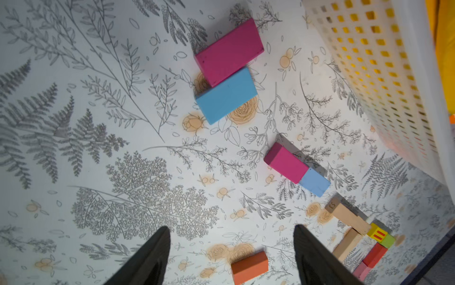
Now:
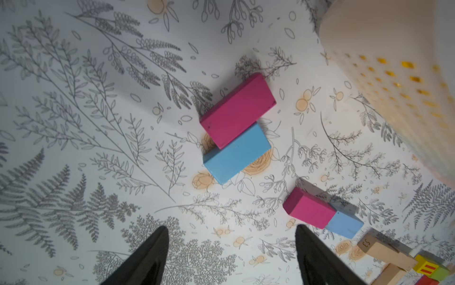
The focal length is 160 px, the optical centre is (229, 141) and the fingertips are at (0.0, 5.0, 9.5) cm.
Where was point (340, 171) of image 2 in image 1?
[313, 133]
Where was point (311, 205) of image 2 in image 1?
[287, 158]
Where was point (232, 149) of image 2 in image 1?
[223, 88]
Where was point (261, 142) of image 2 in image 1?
[249, 86]
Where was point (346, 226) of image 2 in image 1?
[316, 183]
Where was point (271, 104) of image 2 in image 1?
[260, 50]
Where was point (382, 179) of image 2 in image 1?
[346, 146]
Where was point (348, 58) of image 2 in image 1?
[323, 12]
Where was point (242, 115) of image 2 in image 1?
[234, 56]
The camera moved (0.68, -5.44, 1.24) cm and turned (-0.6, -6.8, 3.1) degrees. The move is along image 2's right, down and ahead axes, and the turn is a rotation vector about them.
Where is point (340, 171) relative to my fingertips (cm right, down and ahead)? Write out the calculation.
In image 1: (313, 133)
Lens distortion: small
Without the rotation = (313, 133) rotated by (0.6, 6.8, -3.1) degrees = (338, 125)
Shift in y = 125 - 171 = -46 px
Pixels from centre = 125 - 141 = -16 px
Depth = (focal length · move down - pixels from centre · move ahead) / shift = (160 · (-5.44) - (-16) · 1.24) / (-46) = (-870.4 - (-19.84)) / (-46) = -850.56 / (-46) = 18.5 cm
Right of the camera ≈ 12.8 cm
Down from the camera ≈ 3.3 cm
Offset = (right, down, depth) - fingertips = (12.8, 3.3, 18.5) - (0.0, 5.0, 9.5) = (12.8, -1.7, 9.0) cm
If I closed now, would that point be between the fingertips? no
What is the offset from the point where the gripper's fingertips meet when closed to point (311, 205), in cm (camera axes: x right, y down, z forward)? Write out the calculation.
In image 1: (287, 158)
Lens distortion: small
Without the rotation = (287, 158) rotated by (0.6, 6.8, -3.1) degrees = (310, 153)
Shift in y = 153 - 205 = -52 px
Pixels from centre = 153 - 141 = 12 px
Depth = (focal length · move down - pixels from centre · move ahead) / shift = (160 · (-5.44) - 12 · 1.24) / (-52) = (-870.4 - 14.88) / (-52) = -885.28 / (-52) = 17.0 cm
Right of the camera ≈ 8.6 cm
Down from the camera ≈ 6.4 cm
Offset = (right, down, depth) - fingertips = (8.6, 6.4, 17.0) - (0.0, 5.0, 9.5) = (8.6, 1.4, 7.5) cm
If I closed now, would that point be between the fingertips? no
